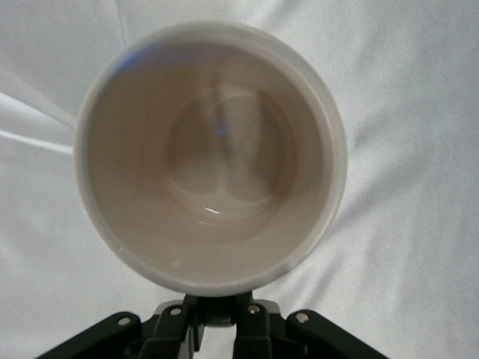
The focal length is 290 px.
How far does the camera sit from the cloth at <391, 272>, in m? I'd say 0.215 m.
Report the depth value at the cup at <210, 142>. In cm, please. Maybe 17.6 cm.
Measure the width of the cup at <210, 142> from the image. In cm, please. It measures about 10.4 cm.
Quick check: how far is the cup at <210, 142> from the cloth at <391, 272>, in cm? That's roughly 16.5 cm.
